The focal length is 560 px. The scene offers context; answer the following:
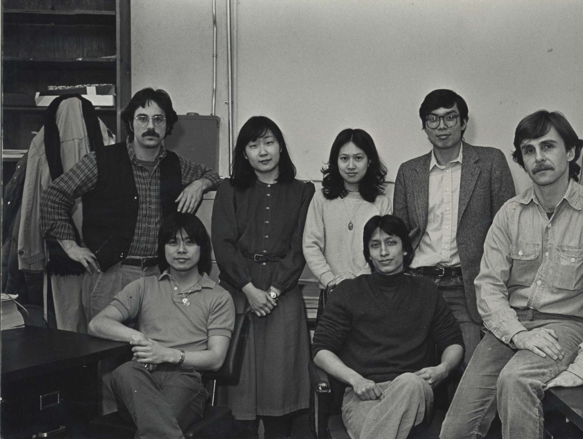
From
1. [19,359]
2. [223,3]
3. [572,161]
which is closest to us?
[19,359]

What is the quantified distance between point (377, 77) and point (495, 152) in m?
0.69

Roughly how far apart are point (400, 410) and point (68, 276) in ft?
5.31

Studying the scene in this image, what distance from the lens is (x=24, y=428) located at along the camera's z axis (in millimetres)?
1823

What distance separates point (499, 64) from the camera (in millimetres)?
2625

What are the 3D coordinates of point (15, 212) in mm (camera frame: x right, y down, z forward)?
(-1233, -30, 2506)

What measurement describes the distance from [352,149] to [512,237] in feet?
2.56

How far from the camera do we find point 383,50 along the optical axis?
2.77 m

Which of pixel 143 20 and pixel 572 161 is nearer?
pixel 572 161

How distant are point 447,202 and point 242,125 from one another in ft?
3.42

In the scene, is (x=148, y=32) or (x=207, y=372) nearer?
(x=207, y=372)

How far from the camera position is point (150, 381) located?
2.02 metres

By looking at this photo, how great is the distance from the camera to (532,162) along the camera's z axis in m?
2.13

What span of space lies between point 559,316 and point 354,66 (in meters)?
1.50

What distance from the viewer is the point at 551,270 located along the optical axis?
2.09 meters

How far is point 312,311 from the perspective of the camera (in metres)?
2.66

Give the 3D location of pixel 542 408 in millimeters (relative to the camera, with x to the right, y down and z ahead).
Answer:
(818, 615, 1827)

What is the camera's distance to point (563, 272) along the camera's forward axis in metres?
2.07

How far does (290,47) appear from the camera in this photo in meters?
2.79

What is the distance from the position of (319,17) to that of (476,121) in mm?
909

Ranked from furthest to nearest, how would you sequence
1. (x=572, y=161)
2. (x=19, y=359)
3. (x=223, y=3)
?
(x=223, y=3)
(x=572, y=161)
(x=19, y=359)

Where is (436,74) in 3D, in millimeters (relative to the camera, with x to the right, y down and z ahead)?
(707, -705, 2734)

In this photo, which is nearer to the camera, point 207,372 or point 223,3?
point 207,372
